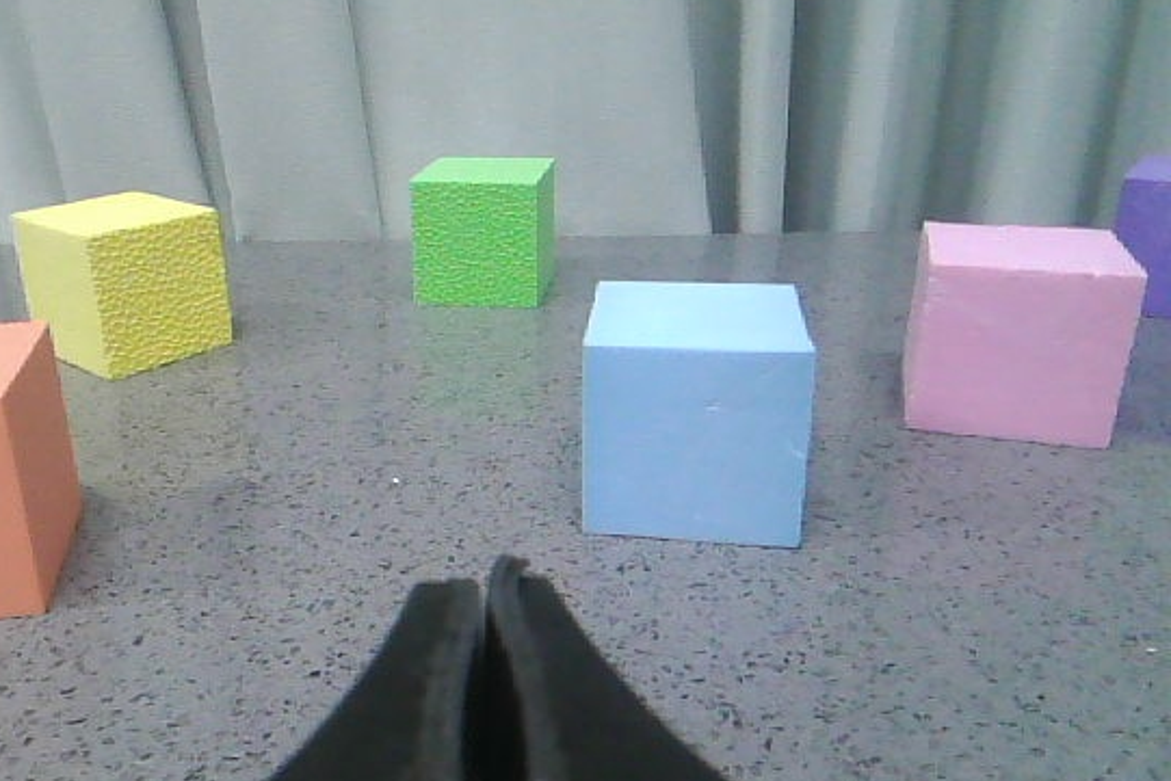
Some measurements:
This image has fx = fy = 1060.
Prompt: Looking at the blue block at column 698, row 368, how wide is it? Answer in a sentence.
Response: For the blue block at column 698, row 368, the width is 61 mm.

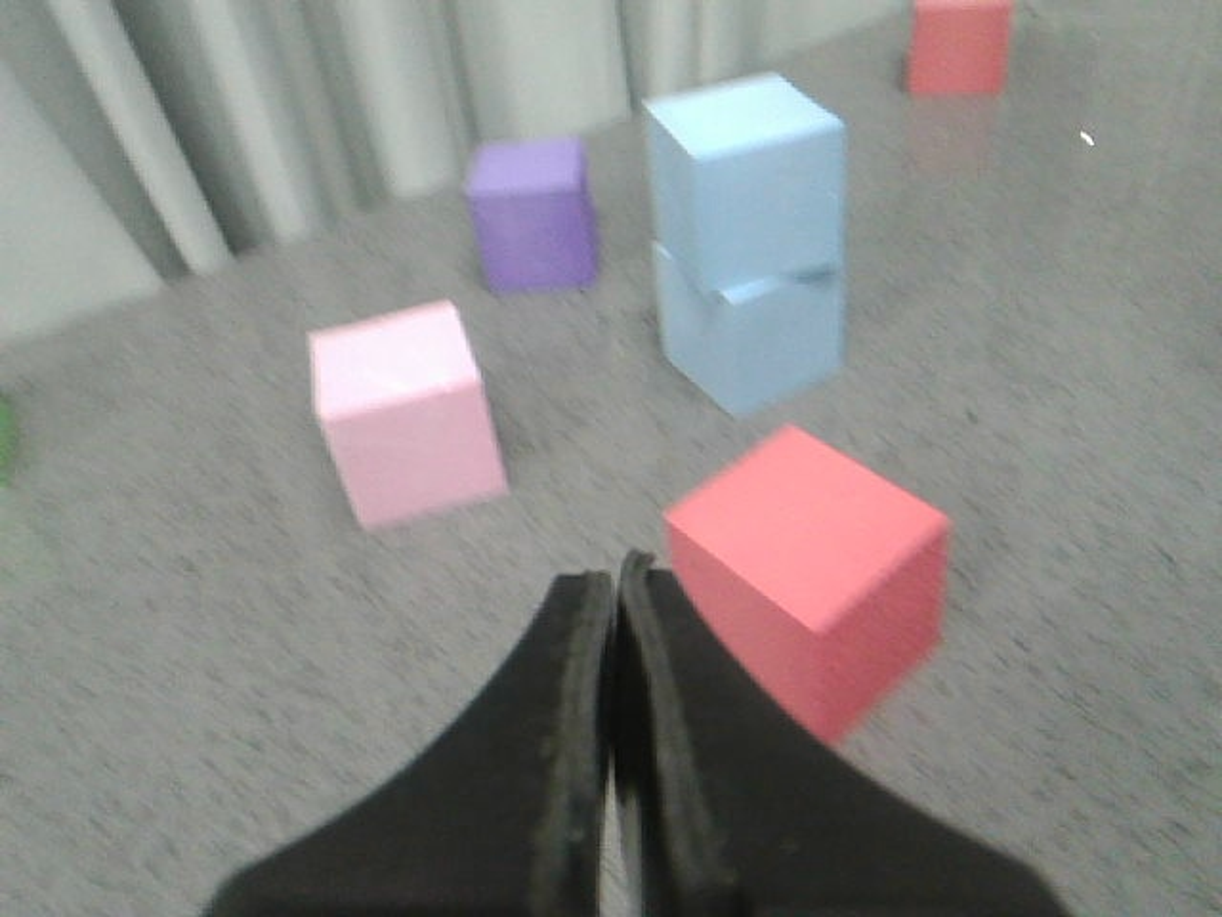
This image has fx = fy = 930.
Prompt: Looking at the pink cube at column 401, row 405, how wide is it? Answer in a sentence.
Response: For the pink cube at column 401, row 405, the width is 62 mm.

